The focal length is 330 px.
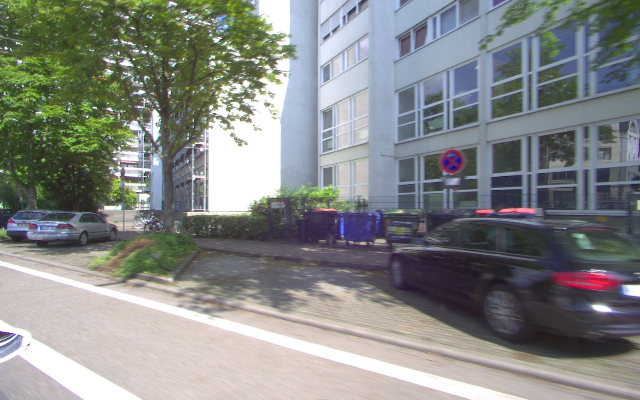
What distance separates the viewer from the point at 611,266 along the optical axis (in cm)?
337

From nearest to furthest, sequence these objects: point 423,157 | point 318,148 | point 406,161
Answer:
point 423,157 < point 406,161 < point 318,148

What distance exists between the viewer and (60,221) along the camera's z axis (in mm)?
13067

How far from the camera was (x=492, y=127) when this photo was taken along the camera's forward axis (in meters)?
13.7

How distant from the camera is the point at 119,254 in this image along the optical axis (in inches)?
327

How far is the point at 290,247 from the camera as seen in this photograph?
13.0 m

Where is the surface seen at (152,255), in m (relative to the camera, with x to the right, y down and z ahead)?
(-4.00, 1.14, 7.81)

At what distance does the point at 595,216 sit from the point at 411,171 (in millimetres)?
9626

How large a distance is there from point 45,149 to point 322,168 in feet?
55.7

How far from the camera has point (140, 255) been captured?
7.76m

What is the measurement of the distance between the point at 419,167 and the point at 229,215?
11.5 meters

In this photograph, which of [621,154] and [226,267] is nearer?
[226,267]

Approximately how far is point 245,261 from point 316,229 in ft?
12.3

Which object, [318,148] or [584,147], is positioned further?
[318,148]

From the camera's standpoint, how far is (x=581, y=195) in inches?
436

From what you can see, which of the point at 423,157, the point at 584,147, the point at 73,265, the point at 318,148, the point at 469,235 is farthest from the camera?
the point at 318,148

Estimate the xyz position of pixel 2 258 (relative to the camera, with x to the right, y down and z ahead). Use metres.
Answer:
(-10.01, 1.57, 10.31)

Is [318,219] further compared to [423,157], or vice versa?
[423,157]

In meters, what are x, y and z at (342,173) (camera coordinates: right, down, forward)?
(1.62, -2.21, 23.43)

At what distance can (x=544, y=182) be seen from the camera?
12.2 m

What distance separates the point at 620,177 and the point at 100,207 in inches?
1548

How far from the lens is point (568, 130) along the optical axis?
37.6ft

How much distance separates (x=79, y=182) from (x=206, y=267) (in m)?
21.9
